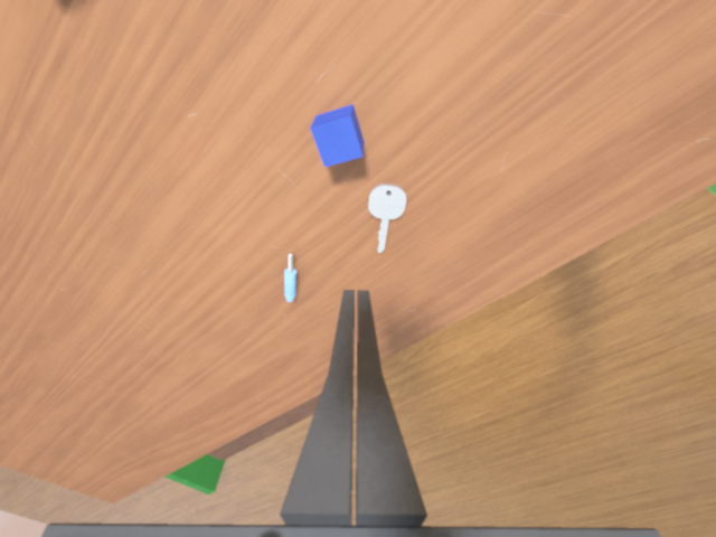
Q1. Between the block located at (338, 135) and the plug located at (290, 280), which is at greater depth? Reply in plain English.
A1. the plug

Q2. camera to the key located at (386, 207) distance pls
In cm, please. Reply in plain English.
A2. The depth is 25.4 cm.

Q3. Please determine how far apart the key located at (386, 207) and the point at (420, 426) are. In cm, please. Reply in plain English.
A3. I get 187.0 cm.

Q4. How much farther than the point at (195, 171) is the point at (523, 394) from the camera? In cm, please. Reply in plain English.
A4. I'd say 142.1 cm.

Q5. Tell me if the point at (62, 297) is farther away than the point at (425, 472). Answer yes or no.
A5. no

